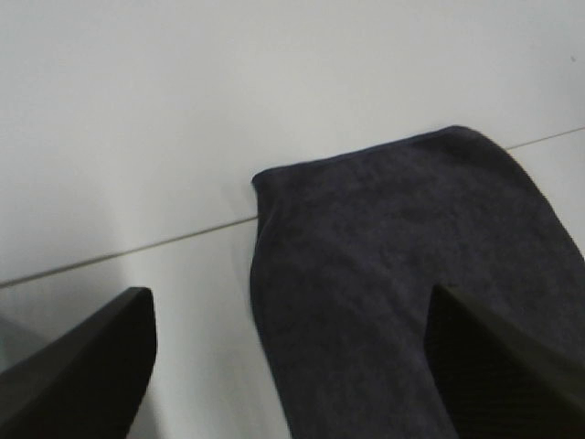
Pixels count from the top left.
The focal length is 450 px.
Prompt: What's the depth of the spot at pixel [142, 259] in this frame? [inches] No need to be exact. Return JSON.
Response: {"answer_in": 16}

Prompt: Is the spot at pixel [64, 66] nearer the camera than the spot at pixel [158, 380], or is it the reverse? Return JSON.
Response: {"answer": "spot at pixel [158, 380]"}

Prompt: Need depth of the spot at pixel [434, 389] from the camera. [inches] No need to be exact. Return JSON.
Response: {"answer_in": 15}

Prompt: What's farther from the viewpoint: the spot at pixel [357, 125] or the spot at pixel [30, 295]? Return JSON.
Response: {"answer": "spot at pixel [357, 125]"}

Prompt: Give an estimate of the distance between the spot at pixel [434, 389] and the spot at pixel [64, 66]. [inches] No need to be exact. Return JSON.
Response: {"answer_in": 19}

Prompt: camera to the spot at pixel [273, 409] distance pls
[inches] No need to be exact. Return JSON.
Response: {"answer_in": 14}

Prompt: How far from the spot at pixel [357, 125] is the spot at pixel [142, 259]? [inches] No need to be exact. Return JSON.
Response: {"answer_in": 10}

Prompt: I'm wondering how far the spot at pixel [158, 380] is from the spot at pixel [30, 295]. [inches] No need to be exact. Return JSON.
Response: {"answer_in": 5}

